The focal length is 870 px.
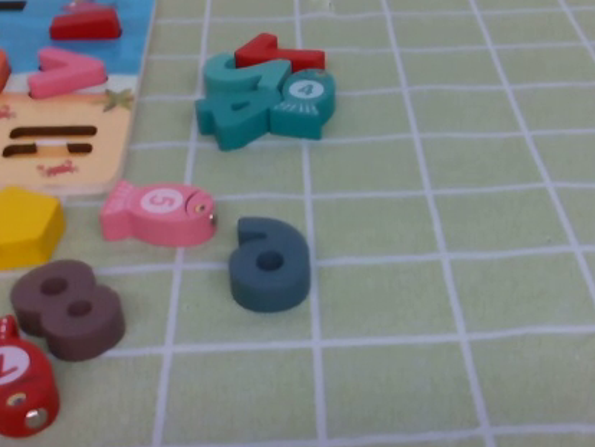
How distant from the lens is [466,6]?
57.2 centimetres

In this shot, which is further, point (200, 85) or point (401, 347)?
point (200, 85)

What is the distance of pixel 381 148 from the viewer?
0.450 metres

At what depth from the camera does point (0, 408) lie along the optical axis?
303 mm

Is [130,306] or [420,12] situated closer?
[130,306]

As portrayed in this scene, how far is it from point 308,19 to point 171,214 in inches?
8.73

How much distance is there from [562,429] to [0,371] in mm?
204

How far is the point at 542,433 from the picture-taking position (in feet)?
1.035

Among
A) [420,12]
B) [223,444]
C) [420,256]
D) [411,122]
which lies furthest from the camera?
[420,12]

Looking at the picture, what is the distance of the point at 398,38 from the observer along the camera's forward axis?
54.0 centimetres

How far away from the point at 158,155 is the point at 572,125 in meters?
0.220

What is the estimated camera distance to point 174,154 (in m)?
0.444

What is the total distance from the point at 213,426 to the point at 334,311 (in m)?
0.074

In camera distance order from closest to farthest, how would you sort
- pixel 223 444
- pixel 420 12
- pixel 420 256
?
pixel 223 444 → pixel 420 256 → pixel 420 12

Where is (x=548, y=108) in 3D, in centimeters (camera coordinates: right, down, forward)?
(13.9, -6.4, 48.0)

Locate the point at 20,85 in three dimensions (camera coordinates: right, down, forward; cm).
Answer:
(-14.9, -7.4, 48.1)

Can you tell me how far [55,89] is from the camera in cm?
47.3

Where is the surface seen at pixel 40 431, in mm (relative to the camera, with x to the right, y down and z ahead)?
(-92, 75, 313)

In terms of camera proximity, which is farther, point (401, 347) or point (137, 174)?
point (137, 174)

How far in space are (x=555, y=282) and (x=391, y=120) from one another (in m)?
0.140

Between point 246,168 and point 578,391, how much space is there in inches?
7.64

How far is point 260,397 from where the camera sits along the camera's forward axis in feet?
1.069

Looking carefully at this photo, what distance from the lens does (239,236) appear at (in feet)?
1.264
